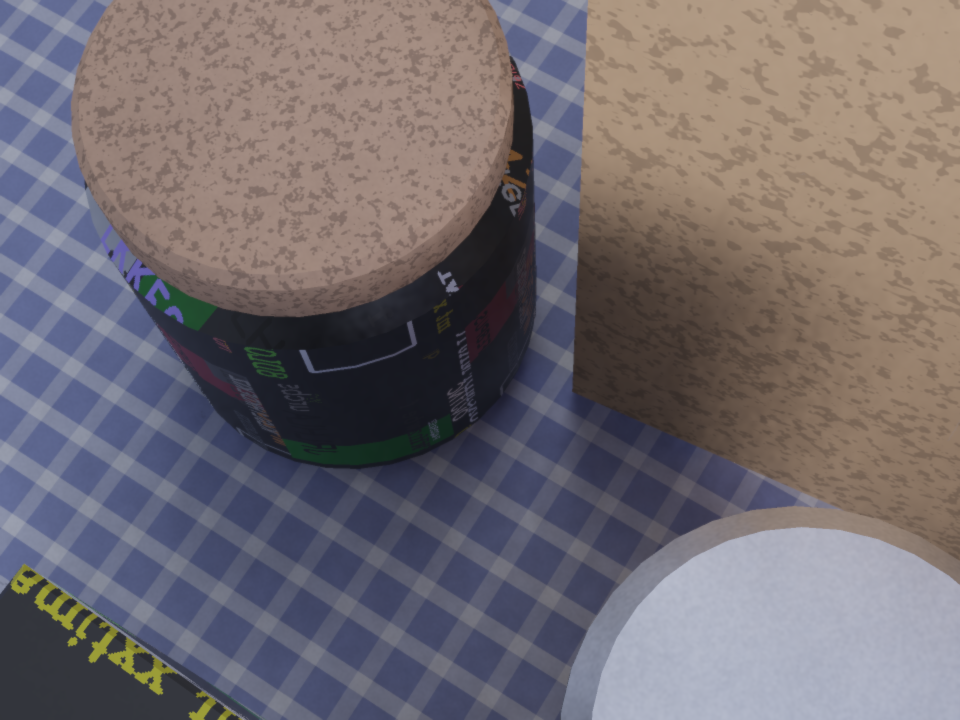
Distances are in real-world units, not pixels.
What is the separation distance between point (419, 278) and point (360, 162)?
0.02m

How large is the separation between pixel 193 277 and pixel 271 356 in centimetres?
2.4

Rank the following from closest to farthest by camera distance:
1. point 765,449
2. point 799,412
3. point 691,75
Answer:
1. point 691,75
2. point 799,412
3. point 765,449

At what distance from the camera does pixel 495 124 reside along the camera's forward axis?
238 mm

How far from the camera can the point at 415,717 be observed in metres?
0.30

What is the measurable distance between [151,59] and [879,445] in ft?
0.51

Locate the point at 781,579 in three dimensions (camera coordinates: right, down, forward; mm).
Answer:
(40, 29, 183)

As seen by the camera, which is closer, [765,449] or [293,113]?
[293,113]

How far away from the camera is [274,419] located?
286mm

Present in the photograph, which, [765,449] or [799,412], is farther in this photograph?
[765,449]

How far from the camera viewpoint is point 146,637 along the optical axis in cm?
30.7

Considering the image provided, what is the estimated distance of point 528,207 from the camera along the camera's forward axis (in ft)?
0.87

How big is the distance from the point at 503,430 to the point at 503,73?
0.10 metres

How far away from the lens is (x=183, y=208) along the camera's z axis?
0.769 feet

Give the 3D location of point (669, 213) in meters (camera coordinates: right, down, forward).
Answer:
(0.031, -0.024, 0.225)

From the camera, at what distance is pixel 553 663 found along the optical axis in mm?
301

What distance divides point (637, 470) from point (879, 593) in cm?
13.5

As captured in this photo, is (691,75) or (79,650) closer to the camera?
(79,650)

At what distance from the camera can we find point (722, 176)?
207mm

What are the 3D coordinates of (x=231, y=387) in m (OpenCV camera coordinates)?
(-0.049, 0.005, 0.275)

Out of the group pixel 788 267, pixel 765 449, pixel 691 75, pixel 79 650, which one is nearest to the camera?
pixel 79 650

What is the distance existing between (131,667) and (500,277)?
5.29 inches

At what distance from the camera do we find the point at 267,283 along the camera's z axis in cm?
23.0
